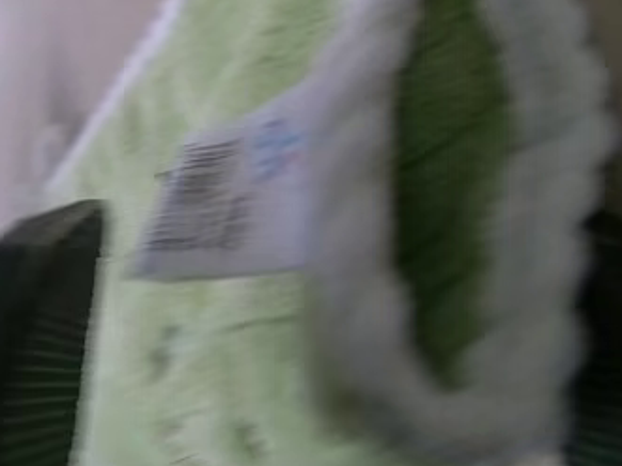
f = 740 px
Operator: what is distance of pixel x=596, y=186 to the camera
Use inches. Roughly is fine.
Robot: 3 in
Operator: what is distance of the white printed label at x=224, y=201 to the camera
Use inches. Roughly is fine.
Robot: 4 in
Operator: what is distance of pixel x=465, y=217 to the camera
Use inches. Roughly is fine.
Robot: 3 in
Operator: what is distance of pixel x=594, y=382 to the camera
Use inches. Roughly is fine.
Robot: 3 in
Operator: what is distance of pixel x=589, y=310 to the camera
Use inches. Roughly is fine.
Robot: 3 in
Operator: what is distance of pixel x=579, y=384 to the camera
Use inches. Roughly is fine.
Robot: 3 in
